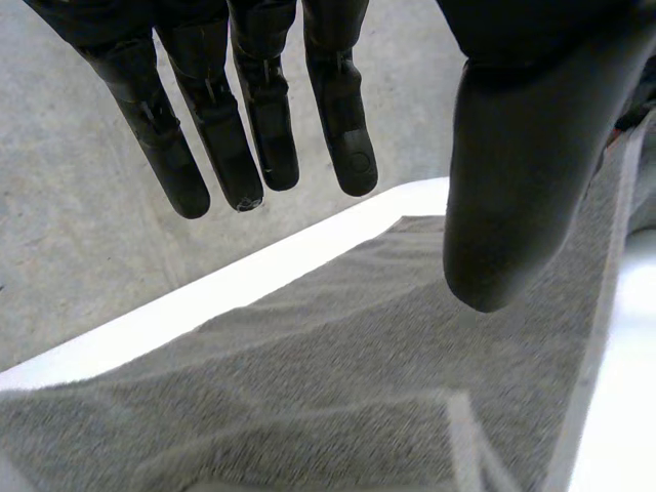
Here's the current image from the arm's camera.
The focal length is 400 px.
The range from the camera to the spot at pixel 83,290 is 575 millimeters.
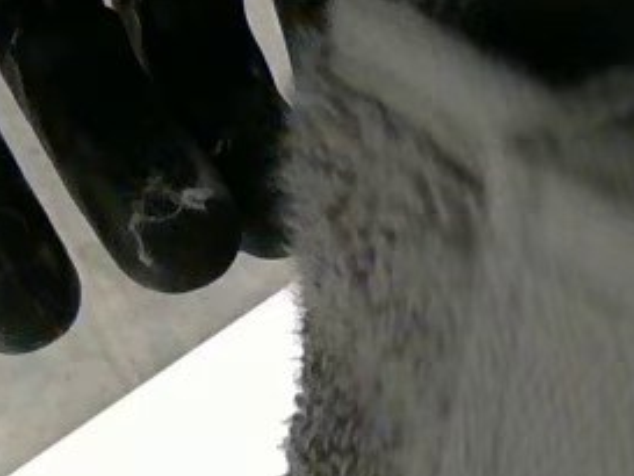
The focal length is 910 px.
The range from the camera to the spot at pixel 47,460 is 672 millimeters.
